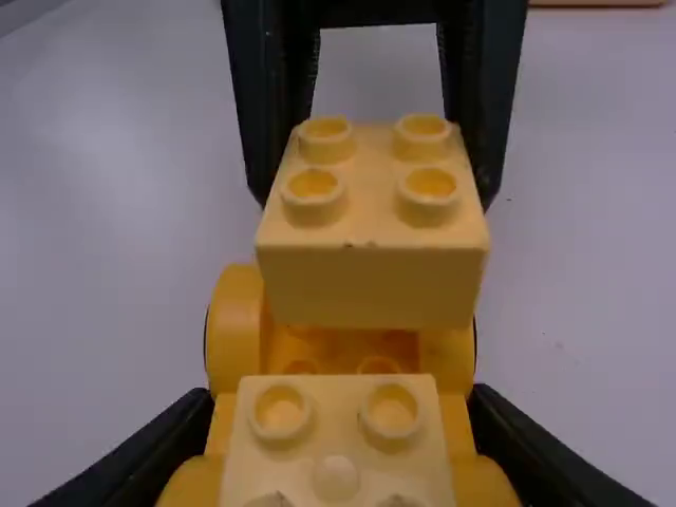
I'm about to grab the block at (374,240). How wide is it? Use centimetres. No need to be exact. 3 cm.
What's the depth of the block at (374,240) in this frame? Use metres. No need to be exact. 0.06 m.
